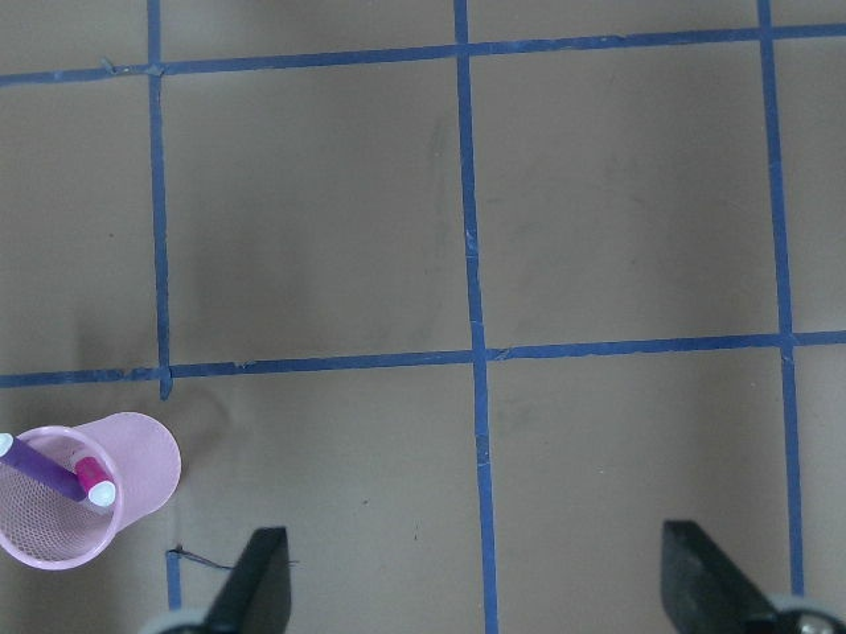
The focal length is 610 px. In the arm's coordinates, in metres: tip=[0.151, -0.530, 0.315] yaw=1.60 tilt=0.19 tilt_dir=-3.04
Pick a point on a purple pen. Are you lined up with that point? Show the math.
Purple pen: pixel (16, 455)
Going straight down, the gripper lands at: (449, 421)
Offset right in the picture ≈ -0.251 m
Offset up in the picture ≈ -0.001 m
Picture right, in the arm's axes = (cos(yaw), sin(yaw)) = (cos(1.60), sin(1.60)) = (-0.029, 1.000)
Picture up, in the arm's axes = (-sin(yaw), cos(yaw)) = (-1.000, -0.029)
Move = offset right · picture right + offset up · picture up = -0.251 · (-0.029, 1.000) + (-0.001) · (-1.000, -0.029) = (0.008, -0.251) m
Target = tip + move = (0.151, -0.530) + (0.008, -0.251) = (0.159, -0.781) m
Length of the move = √(0.008² + (-0.251)²) = 0.251 m
Lined up (within 0.02 m)? 0.251 ≥ 0.02, so no
